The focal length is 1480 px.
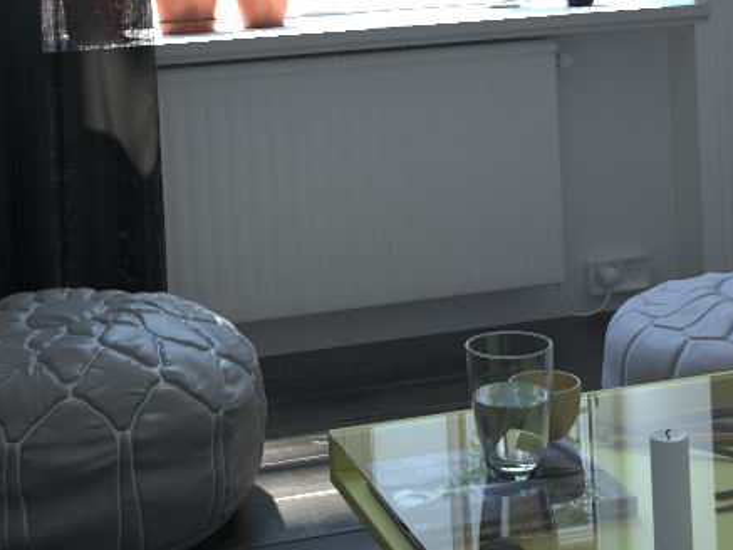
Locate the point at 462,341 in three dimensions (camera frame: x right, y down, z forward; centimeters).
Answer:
(23, 15, 364)

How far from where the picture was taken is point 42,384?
2.38 m

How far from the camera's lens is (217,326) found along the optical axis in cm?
267

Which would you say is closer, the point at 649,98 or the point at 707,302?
the point at 707,302

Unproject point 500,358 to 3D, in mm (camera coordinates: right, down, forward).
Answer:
(146, 87, 1670)

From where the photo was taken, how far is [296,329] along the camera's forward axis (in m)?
3.60

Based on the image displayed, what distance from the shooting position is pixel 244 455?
2.57 meters

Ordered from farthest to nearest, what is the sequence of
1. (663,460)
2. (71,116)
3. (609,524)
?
(609,524) → (71,116) → (663,460)

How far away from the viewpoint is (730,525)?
932 cm

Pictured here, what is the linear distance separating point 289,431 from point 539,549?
728cm

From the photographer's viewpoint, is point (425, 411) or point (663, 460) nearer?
point (663, 460)

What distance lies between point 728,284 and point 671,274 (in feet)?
4.38

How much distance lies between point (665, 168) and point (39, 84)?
64.4 inches

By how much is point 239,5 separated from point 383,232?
25.2 inches

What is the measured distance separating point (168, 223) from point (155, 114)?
0.32 metres

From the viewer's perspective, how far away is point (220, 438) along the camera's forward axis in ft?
8.16

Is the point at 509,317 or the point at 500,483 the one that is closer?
the point at 509,317

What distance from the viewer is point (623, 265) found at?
3.80 meters

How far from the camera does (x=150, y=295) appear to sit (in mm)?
2702

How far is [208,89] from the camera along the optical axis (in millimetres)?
3315

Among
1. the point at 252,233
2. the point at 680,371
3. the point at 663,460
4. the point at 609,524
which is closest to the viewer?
the point at 663,460

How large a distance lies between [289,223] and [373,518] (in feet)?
5.71

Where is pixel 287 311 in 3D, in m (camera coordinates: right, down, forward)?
(-0.18, 0.08, 3.48)
